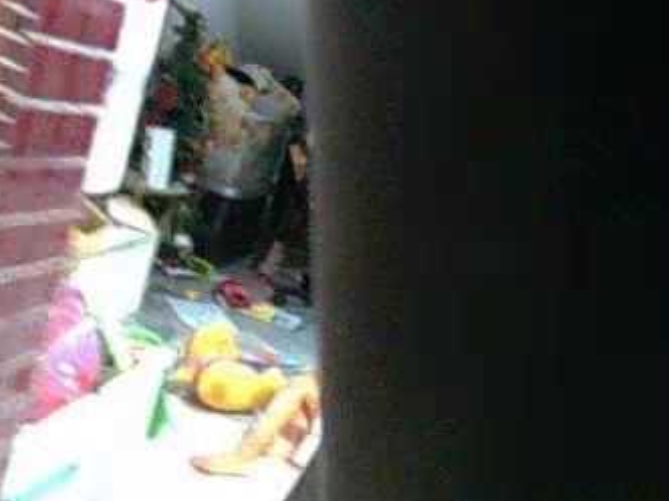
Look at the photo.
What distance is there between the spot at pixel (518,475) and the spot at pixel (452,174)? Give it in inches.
The segment joining the spot at pixel (518,475) and the spot at pixel (452,174) has a length of 0.9 in.
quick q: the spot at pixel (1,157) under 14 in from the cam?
no
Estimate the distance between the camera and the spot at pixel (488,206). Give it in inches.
The spot at pixel (488,206) lies at roughly 2.2 in from the camera.
